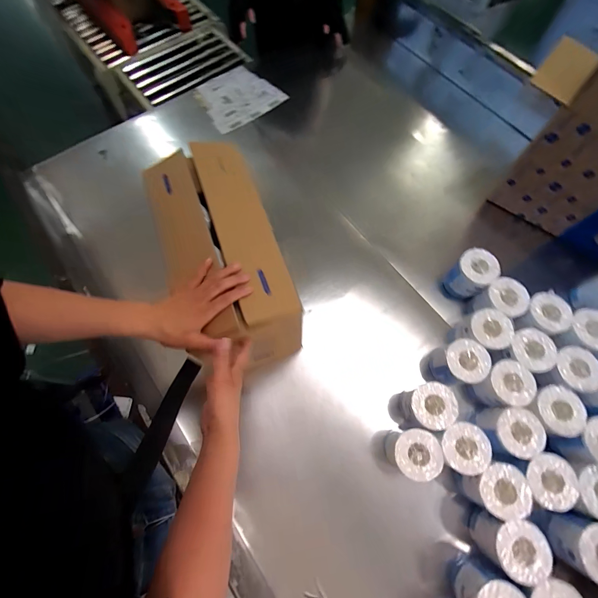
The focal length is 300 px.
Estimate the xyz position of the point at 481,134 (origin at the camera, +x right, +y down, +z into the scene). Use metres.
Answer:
(0.754, -0.677, 1.244)

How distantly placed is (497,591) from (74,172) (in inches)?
66.88

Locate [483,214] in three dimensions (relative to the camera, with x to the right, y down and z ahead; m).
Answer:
(0.630, -0.289, 1.028)

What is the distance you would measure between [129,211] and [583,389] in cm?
163.6

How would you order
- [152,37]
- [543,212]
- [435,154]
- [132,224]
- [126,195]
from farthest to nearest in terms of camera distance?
[152,37] > [132,224] > [126,195] > [435,154] > [543,212]

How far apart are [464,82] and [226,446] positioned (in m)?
1.438

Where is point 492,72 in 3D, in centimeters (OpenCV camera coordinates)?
(68.8, -80.6, 107.3)

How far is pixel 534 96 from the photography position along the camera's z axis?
42.87 inches

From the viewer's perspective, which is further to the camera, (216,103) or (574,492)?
(216,103)

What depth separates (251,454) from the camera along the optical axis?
0.775 meters

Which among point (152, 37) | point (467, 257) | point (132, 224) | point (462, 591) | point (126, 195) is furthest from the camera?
point (152, 37)

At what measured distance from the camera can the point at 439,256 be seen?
1122 millimetres

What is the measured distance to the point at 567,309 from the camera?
736 millimetres

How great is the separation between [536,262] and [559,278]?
3.49 inches

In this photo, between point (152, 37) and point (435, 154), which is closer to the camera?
point (435, 154)

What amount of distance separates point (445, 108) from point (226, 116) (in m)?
0.871

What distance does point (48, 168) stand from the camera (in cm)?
113.5

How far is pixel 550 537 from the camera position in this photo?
634mm

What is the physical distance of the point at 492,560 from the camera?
629 millimetres

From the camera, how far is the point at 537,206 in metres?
0.902

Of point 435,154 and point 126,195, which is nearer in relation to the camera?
point 435,154

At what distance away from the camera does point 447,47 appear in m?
1.123

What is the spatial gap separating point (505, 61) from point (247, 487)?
5.122 ft
